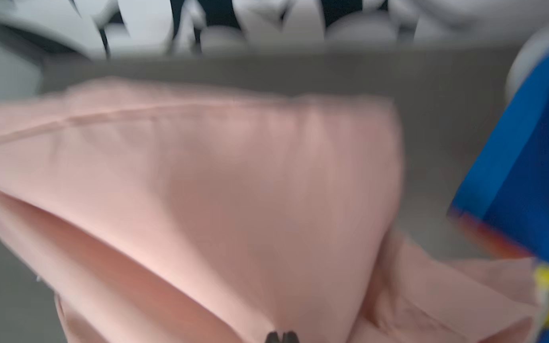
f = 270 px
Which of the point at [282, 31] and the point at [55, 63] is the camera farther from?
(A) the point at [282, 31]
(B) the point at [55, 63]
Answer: B
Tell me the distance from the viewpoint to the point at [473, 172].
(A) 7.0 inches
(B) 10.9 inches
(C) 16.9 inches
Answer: A
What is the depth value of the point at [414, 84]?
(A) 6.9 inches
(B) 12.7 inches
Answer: B
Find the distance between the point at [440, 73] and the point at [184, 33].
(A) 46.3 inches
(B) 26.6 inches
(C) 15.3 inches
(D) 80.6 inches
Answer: C
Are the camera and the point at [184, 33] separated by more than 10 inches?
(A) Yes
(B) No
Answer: A
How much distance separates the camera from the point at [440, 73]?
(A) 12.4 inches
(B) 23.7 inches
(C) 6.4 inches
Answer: A
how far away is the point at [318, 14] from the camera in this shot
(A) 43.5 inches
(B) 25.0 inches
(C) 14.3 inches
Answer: C
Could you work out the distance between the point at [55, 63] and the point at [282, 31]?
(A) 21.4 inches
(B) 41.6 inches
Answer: A
